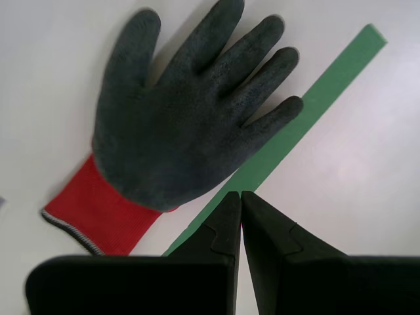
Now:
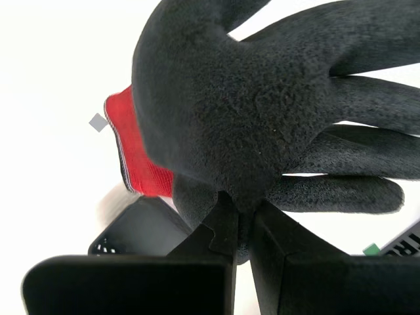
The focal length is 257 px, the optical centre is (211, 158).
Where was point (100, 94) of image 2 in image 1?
out of view
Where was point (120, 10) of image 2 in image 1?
out of view
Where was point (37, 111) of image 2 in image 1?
out of view
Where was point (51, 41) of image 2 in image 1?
out of view
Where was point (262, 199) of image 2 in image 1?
on the gripper
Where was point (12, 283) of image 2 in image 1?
out of view
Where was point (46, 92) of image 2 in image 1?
out of view
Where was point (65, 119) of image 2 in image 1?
out of view
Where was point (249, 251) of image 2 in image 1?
on the gripper
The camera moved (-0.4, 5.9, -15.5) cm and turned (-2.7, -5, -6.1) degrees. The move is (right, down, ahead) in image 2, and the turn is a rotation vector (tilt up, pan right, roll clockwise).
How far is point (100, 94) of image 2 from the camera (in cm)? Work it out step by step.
Match in image 1: out of view, so can't triangulate
Depth by eye ≈ 38.1 cm
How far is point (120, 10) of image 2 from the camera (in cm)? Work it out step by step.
Match in image 1: out of view, so can't triangulate
Depth by eye ≈ 35.7 cm
